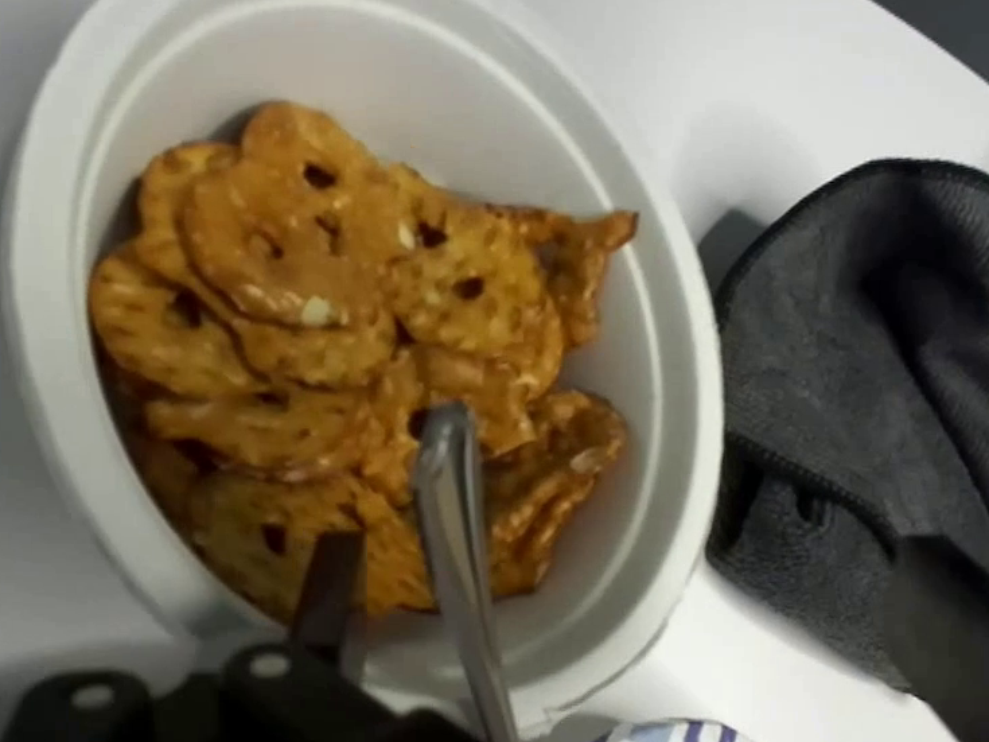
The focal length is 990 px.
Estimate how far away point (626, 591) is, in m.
0.203
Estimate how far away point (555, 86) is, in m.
0.219
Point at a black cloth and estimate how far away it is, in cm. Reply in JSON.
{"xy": [883, 414], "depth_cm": 32.0}
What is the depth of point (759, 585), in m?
0.293
